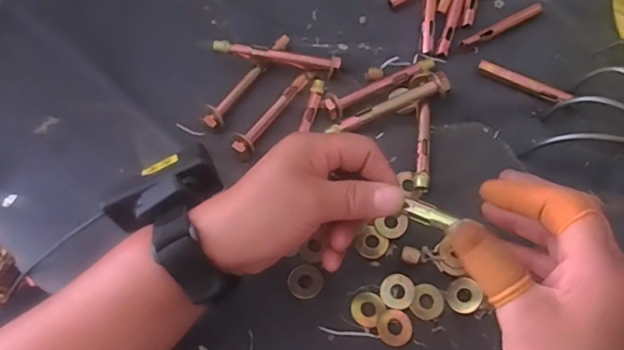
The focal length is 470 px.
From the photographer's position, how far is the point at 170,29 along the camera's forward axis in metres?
0.43

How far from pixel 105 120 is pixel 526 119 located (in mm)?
349

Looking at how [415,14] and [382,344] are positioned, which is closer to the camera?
[382,344]

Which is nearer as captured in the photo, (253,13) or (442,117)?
(442,117)

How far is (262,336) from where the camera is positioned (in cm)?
32.3

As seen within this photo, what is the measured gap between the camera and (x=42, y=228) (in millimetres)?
372

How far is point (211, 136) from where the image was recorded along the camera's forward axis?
0.39 m

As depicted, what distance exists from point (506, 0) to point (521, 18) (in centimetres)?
3.2

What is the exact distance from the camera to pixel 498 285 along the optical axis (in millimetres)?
233

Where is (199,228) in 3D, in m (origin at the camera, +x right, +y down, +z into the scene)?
(-0.061, 0.029, 0.258)

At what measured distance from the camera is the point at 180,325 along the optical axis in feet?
0.92

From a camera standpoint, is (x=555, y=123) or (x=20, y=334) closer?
(x=20, y=334)

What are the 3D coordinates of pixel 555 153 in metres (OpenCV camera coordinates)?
(0.193, -0.017, 0.375)

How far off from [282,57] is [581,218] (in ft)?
0.86

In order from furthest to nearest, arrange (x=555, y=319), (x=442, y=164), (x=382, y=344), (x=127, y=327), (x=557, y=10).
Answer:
(x=557, y=10), (x=442, y=164), (x=382, y=344), (x=127, y=327), (x=555, y=319)

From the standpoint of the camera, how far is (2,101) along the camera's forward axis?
0.39m

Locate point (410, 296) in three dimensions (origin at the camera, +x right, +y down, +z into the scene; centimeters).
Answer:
(7.0, 8.6, 33.5)

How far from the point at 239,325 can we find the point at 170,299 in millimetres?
76

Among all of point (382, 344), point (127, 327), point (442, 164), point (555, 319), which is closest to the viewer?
point (555, 319)

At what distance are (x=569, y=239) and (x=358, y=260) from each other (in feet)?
0.50

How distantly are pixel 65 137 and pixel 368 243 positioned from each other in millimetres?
262

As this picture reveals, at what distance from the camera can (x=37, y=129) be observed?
39.0cm

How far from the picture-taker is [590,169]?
369 mm
